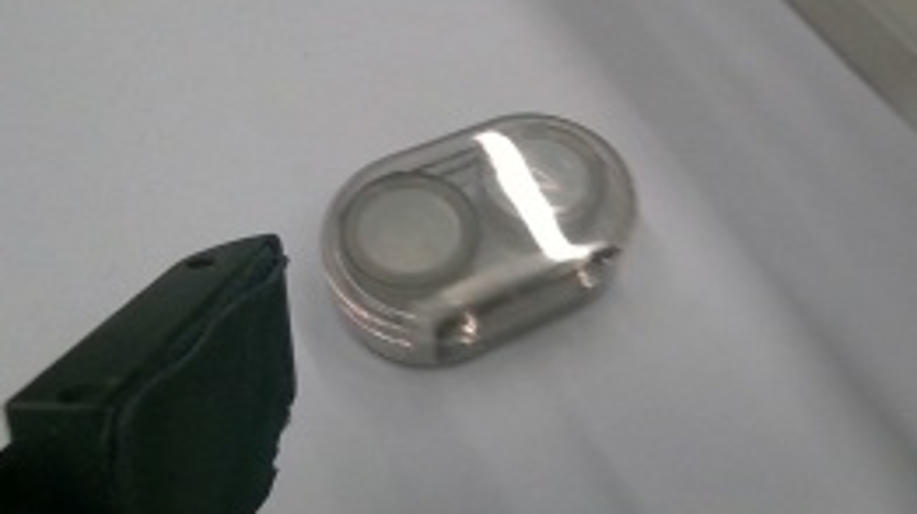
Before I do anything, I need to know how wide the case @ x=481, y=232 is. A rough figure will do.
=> ~4 cm.
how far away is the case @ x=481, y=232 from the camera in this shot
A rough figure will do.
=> ~15 cm.
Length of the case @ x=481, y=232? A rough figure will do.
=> ~6 cm.
